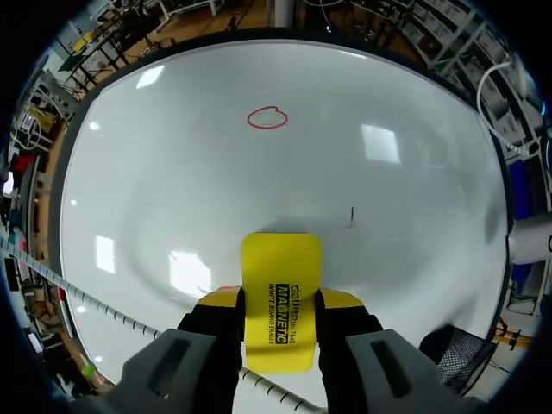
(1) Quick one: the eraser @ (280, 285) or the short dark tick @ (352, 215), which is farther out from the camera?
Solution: The short dark tick.
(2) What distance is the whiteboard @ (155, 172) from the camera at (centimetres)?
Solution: 14.3 cm.
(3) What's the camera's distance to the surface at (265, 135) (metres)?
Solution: 0.148 m.
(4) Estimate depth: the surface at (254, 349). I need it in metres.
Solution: 0.089 m.
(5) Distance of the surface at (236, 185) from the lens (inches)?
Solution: 5.6 in.
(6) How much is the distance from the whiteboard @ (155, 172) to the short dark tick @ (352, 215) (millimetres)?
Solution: 183 mm.
